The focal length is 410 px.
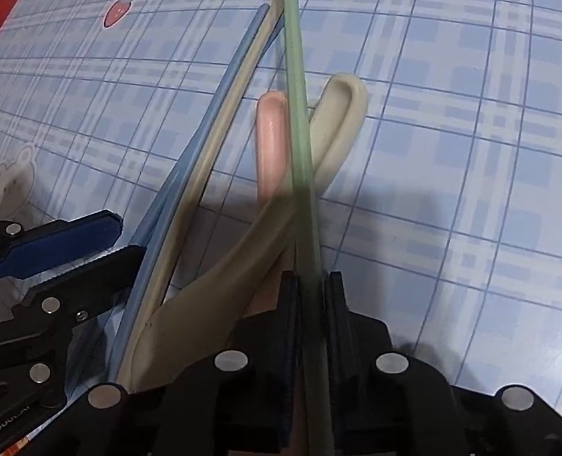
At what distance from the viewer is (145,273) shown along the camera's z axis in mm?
159

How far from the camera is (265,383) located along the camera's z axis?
80mm

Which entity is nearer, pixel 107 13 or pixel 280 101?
pixel 280 101

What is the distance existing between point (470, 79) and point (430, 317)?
0.087 metres

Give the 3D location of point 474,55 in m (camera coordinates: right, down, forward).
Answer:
(0.074, -0.064, 0.133)

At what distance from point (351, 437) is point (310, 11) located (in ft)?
0.556

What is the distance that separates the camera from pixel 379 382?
79 millimetres

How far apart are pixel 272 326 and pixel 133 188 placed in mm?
118

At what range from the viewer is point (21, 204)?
0.225 m

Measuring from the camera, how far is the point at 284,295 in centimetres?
10.9

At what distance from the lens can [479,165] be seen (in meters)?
0.126

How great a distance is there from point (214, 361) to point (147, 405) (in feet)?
0.058

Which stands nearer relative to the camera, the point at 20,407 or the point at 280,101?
the point at 20,407

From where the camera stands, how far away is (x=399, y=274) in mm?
129

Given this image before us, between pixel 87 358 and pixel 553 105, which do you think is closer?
pixel 553 105

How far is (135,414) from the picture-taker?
0.074 meters

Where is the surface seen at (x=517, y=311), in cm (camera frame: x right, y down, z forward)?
(7.3, 2.8, 11.1)

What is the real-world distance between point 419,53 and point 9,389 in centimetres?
18.5

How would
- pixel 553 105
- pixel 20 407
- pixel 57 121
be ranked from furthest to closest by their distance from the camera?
pixel 57 121 → pixel 553 105 → pixel 20 407

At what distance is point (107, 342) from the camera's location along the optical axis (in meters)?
0.171

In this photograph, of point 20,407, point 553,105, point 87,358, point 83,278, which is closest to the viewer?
point 20,407

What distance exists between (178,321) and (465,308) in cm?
9.4

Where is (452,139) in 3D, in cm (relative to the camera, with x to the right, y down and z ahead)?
(5.9, -3.0, 13.1)
